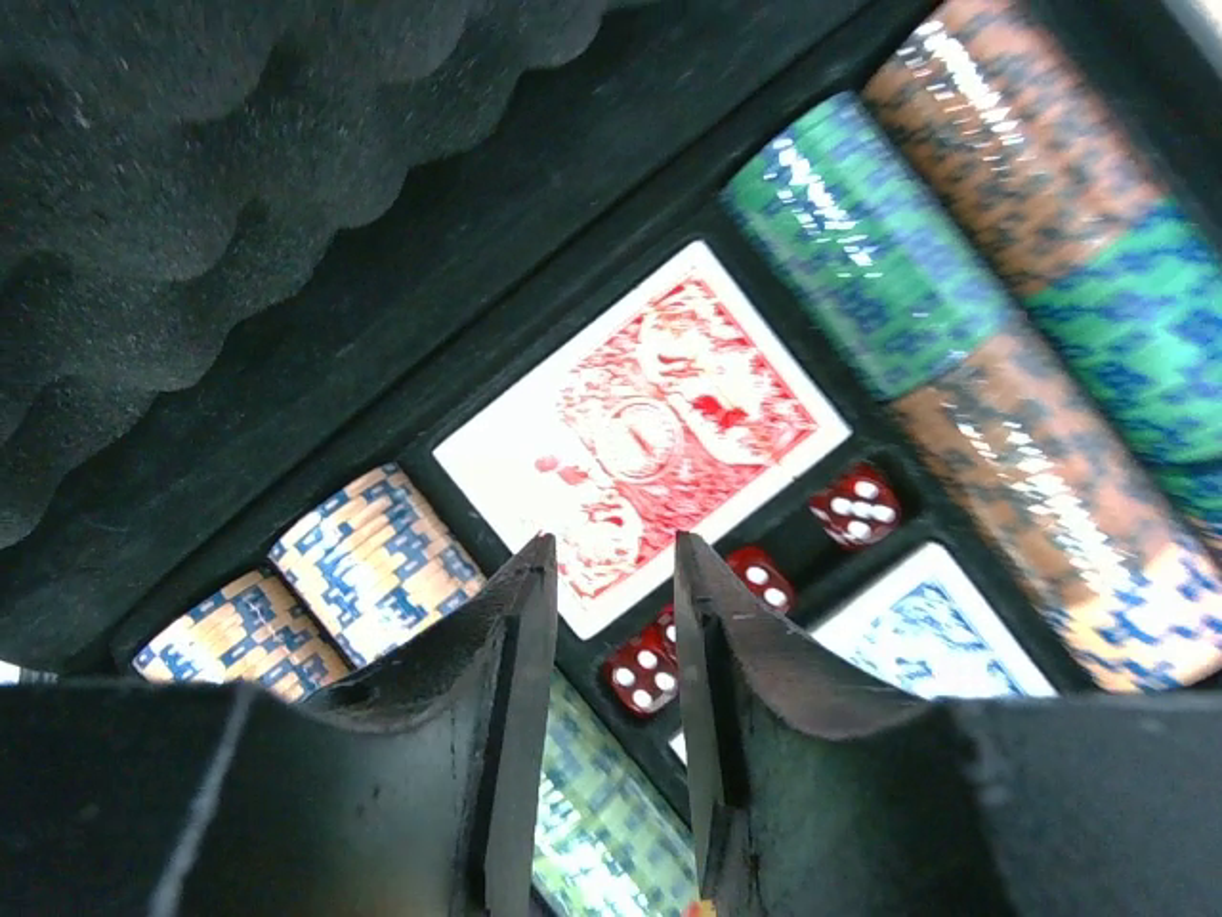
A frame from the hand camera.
* **the red die at pixel (x=860, y=507) depth (from camera):** 19.8 cm
* **object width the red die at pixel (x=860, y=507):** 2.0 cm
